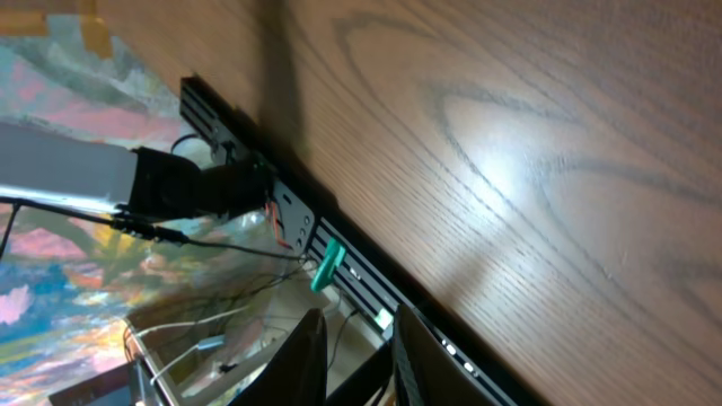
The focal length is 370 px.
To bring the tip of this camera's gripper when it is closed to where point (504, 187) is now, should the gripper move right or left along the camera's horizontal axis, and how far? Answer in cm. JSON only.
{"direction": "right", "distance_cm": 11.0}

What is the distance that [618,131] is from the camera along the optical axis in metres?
0.216

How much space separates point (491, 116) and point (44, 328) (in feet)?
4.728

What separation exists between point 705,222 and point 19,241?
123.9 cm

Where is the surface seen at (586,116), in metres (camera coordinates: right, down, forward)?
(0.142, -0.052, 0.225)

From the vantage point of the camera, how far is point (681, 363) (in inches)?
9.09

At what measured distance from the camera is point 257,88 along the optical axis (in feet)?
1.417

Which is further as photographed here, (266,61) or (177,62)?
(177,62)

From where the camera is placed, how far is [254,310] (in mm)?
1765

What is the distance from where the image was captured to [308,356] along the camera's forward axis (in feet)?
0.221

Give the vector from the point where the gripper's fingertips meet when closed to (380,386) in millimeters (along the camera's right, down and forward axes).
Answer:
(20, 123, 216)

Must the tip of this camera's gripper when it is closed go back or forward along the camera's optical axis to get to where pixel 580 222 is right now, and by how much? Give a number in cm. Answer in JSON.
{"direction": "forward", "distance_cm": 15.0}

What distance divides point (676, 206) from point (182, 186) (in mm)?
379

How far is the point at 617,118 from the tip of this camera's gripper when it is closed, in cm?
21.3

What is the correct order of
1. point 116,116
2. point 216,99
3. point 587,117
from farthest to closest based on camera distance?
point 116,116
point 216,99
point 587,117

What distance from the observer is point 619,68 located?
207mm

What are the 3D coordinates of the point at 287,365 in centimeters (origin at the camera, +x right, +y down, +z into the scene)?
(-1.2, 2.9, 6.4)

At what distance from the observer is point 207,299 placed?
1.592m

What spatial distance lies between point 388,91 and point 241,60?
218 mm

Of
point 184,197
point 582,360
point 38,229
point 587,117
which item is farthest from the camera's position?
point 38,229

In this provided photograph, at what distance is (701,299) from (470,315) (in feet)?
0.519

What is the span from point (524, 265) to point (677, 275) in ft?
0.295

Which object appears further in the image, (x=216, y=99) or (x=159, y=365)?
(x=159, y=365)

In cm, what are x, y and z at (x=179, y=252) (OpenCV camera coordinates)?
(-63.3, 18.2, 130.0)

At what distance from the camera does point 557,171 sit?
245 mm

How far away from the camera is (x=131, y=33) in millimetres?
613

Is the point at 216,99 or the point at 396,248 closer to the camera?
the point at 396,248
